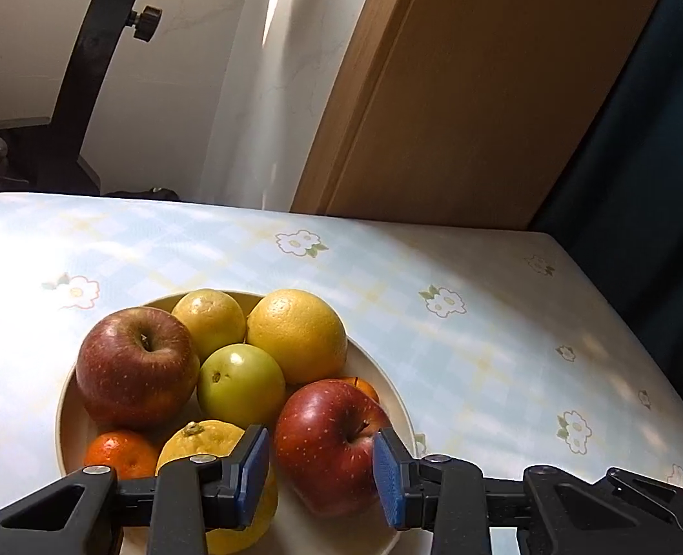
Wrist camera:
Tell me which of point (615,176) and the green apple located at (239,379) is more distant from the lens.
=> Point (615,176) is the more distant one.
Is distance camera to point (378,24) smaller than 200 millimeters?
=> no
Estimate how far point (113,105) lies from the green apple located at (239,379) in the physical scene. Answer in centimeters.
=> It's about 87.1 centimeters.
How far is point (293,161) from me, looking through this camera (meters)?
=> The depth is 0.582 meters.
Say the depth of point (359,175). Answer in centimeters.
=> 48.3 centimeters.
